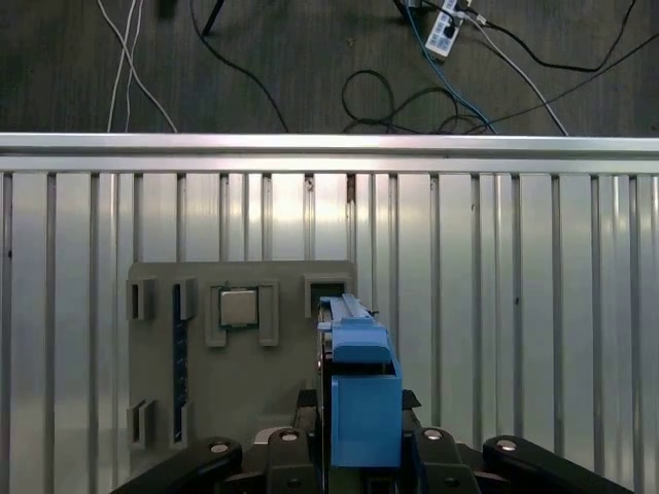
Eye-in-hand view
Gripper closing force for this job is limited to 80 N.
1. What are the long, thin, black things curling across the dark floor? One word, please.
Cables
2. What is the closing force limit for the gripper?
80 N
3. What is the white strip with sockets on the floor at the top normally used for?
It is used to supply mains power to several plugged-in devices.
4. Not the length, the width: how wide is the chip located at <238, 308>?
3.1 centimeters.
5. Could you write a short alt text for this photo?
A robot gripper with a blue part reaches over a grey plate on a slotted metal table, with cables on the floor beyond.
